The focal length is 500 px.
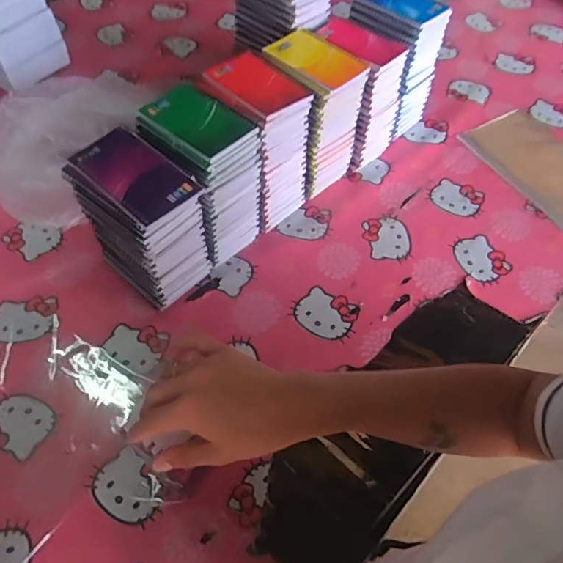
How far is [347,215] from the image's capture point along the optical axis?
80.3 centimetres

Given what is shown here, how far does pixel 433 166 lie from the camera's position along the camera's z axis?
2.948 ft

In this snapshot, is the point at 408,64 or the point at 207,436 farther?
the point at 408,64

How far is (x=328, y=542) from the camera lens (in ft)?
1.74

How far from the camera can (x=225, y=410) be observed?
0.36 metres

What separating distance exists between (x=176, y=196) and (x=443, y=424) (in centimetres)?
35.5

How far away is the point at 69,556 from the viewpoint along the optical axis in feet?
1.67

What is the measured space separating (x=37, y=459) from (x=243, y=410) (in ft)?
1.12

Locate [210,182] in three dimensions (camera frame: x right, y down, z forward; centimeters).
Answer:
(-8.4, -11.8, 59.6)

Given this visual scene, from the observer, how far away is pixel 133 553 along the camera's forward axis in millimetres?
510

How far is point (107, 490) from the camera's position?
0.55 metres

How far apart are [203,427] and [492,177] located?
73.3cm

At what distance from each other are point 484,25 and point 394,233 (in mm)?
761

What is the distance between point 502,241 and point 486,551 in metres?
0.64

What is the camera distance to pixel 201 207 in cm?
61.9

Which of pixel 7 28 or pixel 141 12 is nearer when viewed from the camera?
pixel 7 28

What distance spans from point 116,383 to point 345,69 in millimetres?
532

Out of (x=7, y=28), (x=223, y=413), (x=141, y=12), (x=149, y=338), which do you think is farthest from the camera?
(x=141, y=12)

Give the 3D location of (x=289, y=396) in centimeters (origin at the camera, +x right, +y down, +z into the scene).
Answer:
(0.6, 8.8, 37.8)

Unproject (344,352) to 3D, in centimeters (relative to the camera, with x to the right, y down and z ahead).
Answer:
(8.3, 9.5, 65.8)

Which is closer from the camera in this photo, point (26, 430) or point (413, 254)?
point (26, 430)

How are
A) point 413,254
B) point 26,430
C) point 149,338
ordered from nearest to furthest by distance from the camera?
point 26,430
point 149,338
point 413,254

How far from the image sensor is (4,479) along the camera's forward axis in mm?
548
